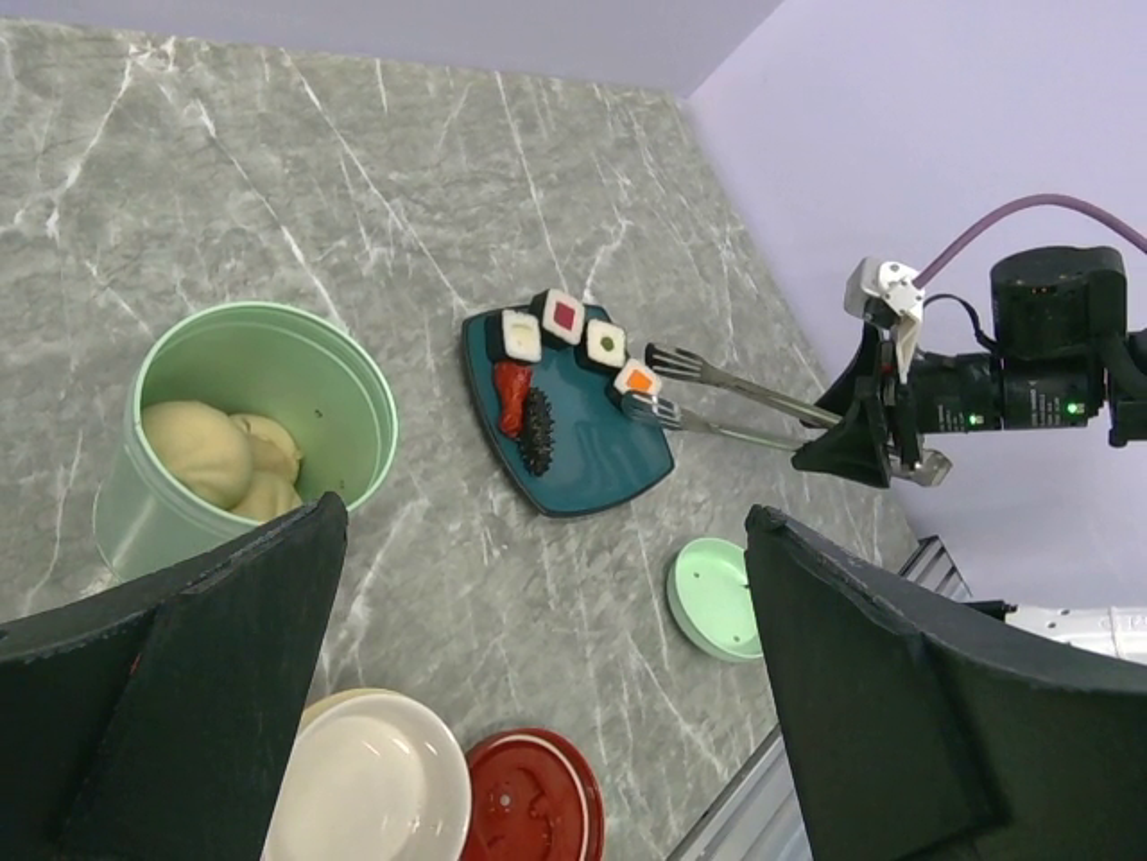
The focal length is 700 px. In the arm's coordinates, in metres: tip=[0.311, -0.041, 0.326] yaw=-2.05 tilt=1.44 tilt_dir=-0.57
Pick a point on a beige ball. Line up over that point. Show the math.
Beige ball: at (192, 438)
Spot straight below the gripper: (224, 704)
Gap right in the image ≈ -0.059 m
Gap up in the image ≈ 0.094 m
Image right, in the arm's axes = (cos(yaw), sin(yaw)) = (cos(-2.05), sin(-2.05)) = (-0.461, -0.887)
Image up, in the arm's axes = (-sin(yaw), cos(yaw)) = (0.887, -0.461)
Move = gap right × image right + gap up × image up = -0.059 × (-0.461, -0.887) + 0.094 × (0.887, -0.461) = (0.111, 0.009) m
Goal = tip + move = (0.311, -0.041) + (0.111, 0.009) = (0.422, -0.032) m
Distance to move = √(0.111² + 0.009²) = 0.111 m
Lined up already (within 0.02 m)? 0.111 ≥ 0.02, so no
